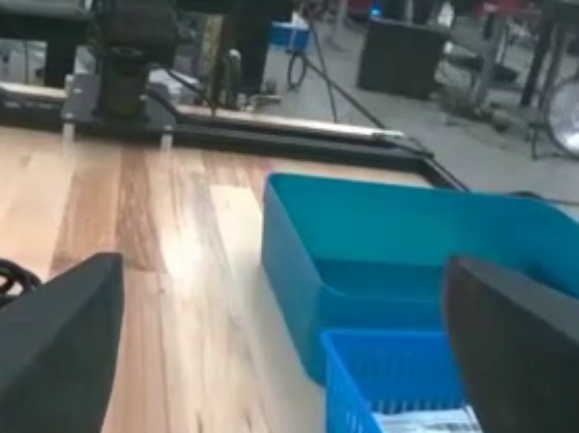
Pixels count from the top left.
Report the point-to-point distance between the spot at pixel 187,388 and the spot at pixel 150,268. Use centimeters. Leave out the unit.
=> 13.2
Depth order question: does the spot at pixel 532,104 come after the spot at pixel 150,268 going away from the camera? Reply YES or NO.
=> YES
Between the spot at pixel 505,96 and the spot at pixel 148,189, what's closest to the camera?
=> spot at pixel 148,189
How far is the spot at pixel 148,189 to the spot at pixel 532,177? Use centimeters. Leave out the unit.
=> 333.2
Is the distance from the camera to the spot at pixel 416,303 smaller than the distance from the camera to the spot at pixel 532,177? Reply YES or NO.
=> YES
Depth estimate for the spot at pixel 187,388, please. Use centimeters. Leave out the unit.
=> 38.5
